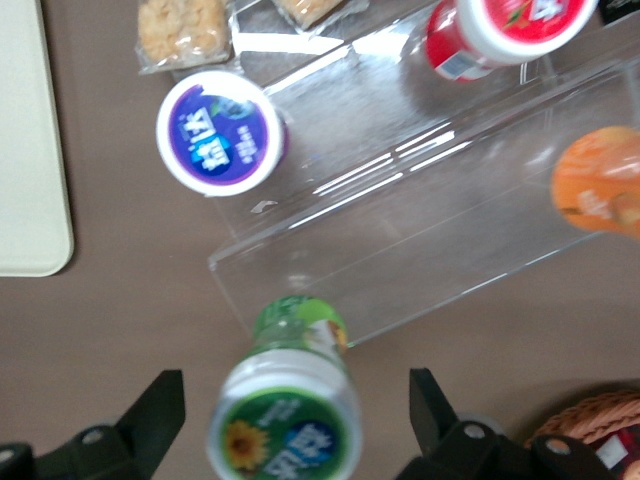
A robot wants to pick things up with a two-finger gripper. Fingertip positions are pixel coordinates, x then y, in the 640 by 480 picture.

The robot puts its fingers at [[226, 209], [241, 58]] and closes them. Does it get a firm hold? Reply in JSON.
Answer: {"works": true}

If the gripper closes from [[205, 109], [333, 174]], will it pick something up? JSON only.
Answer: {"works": false, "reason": "finger_hits_object"}

